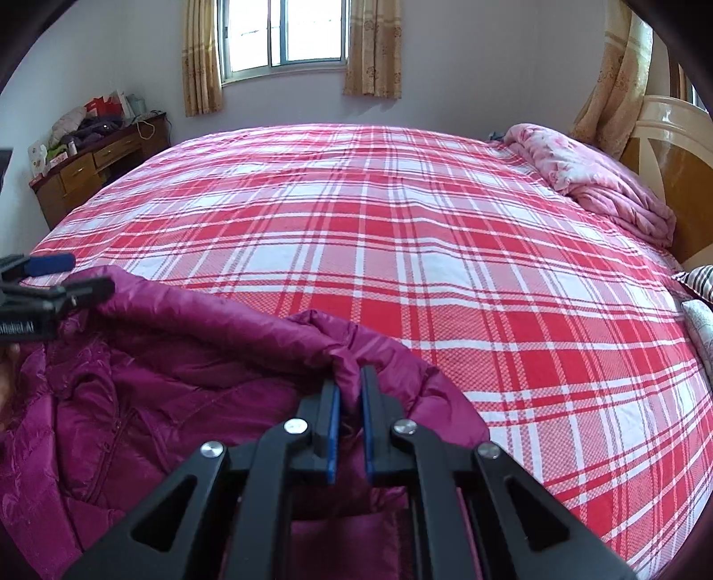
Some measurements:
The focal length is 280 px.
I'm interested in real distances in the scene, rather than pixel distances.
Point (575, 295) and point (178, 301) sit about 354 mm from each other.
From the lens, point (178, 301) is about 135 mm away.
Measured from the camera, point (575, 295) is 220 mm away.
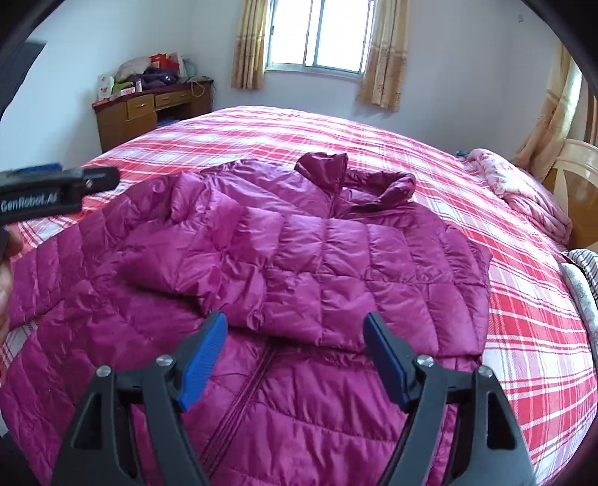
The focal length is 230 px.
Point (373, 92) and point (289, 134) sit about 1420 mm from each other.
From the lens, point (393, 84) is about 1363 mm away.
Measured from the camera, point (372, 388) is 127 mm away.
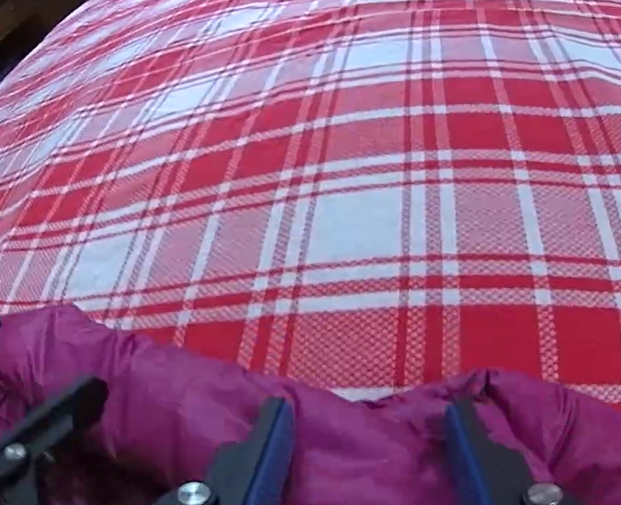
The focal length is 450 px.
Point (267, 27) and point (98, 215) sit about 252 mm from each other.
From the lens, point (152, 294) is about 228 mm away.
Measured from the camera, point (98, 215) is 289 mm away.
